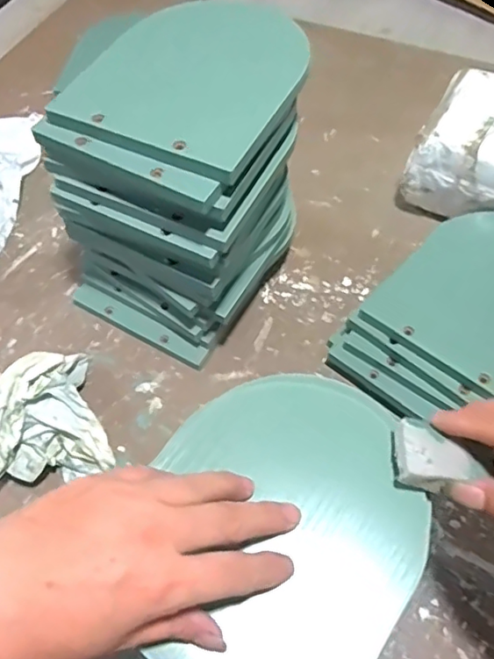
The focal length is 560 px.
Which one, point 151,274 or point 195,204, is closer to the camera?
point 195,204

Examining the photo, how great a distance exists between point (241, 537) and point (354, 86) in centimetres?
62.6

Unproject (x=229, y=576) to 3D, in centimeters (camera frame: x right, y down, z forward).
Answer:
(-0.8, 11.3, 25.9)

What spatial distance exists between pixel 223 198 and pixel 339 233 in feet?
0.848

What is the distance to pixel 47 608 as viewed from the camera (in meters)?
0.218

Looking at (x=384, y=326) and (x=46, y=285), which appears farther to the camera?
(x=46, y=285)

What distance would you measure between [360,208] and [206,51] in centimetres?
25.5

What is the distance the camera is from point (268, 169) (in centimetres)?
41.3

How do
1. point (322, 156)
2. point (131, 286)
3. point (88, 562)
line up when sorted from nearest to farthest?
point (88, 562), point (131, 286), point (322, 156)

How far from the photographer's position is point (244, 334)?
0.529 meters

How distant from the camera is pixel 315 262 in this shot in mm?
576

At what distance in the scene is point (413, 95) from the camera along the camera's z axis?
712mm

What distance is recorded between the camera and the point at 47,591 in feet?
0.729

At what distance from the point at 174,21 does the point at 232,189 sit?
0.556ft

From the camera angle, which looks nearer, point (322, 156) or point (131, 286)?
point (131, 286)

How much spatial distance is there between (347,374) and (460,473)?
0.664ft

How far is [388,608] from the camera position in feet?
0.944

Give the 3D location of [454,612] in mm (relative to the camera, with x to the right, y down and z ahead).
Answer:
(146, 199, 410)

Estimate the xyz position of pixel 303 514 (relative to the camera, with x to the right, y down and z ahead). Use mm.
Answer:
(31, 102, 317)

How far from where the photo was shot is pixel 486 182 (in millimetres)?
523

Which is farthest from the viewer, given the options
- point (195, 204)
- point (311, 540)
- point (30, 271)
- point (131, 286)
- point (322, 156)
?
point (322, 156)

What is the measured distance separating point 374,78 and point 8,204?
48.4 centimetres

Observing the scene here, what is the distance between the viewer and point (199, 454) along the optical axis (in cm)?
32.7
